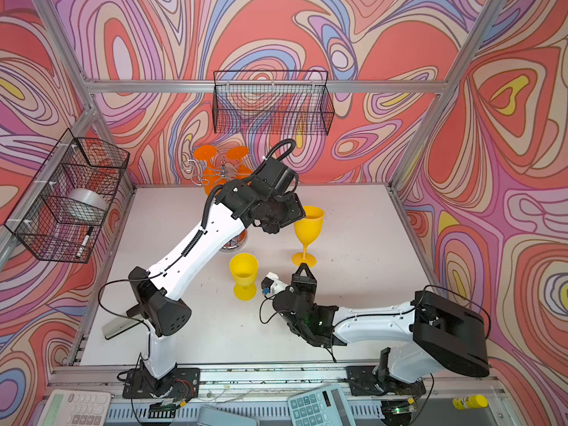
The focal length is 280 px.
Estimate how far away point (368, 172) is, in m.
1.26
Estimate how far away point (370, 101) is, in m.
1.00
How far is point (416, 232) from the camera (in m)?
1.14
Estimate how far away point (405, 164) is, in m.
1.18
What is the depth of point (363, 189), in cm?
124.5
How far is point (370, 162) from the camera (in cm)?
120.7
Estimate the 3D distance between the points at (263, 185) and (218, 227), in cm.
13.0
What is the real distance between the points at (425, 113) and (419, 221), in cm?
41.6
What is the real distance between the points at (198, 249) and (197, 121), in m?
0.71
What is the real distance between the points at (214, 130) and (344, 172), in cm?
66.1
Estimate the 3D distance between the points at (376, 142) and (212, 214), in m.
0.91
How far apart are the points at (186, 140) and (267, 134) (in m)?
0.33
